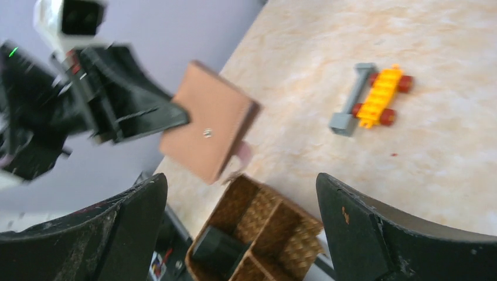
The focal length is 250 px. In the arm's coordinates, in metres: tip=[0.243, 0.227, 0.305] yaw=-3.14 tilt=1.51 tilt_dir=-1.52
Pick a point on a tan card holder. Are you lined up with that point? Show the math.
Tan card holder: at (201, 143)
Going straight down, the gripper lands at: (372, 260)
Offset right in the picture ≈ -0.075 m
Offset up in the picture ≈ 0.074 m
Picture right, in the arm's axes = (cos(yaw), sin(yaw)) = (cos(-3.14), sin(-3.14)) = (-1.000, -0.002)
Picture up, in the arm's axes = (-sin(yaw), cos(yaw)) = (0.002, -1.000)
Move = offset right × picture right + offset up × picture up = -0.075 × (-1.000, -0.002) + 0.074 × (0.002, -1.000) = (0.075, -0.074) m
New position = tip + move = (0.243, 0.227) + (0.075, -0.074) = (0.318, 0.153) m
Distance to move = √(0.075² + (-0.074)²) = 0.105 m
Lined up (within 0.02 m)? 0.105 ≥ 0.02, so no
